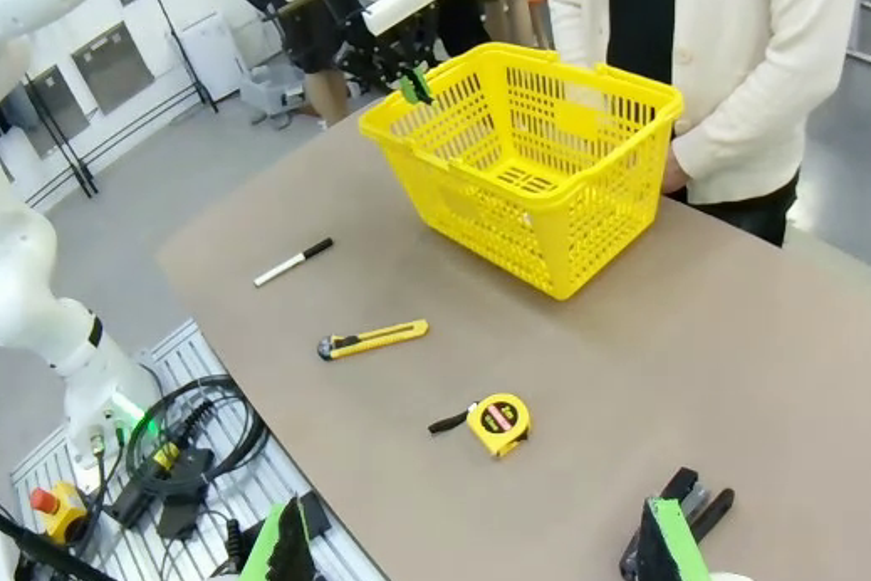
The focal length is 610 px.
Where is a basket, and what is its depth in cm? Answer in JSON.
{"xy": [536, 157], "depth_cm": 89.8}
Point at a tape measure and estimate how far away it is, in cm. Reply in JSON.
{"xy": [497, 418], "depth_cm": 61.7}
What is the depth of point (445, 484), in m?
0.600
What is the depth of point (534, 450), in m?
0.603
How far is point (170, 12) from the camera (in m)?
3.384
